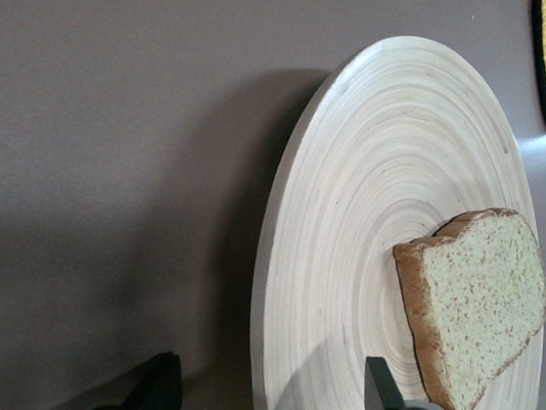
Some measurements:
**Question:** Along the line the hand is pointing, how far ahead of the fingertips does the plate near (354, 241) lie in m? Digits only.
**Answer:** 0.050

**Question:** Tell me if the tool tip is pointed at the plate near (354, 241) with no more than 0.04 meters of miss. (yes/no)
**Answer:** No

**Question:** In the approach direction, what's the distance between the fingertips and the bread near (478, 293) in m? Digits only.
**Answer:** 0.104

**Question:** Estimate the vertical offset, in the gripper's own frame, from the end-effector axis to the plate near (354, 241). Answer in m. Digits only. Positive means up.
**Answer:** 0.055

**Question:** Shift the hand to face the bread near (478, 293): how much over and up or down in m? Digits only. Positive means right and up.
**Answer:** [0.133, 0.014]

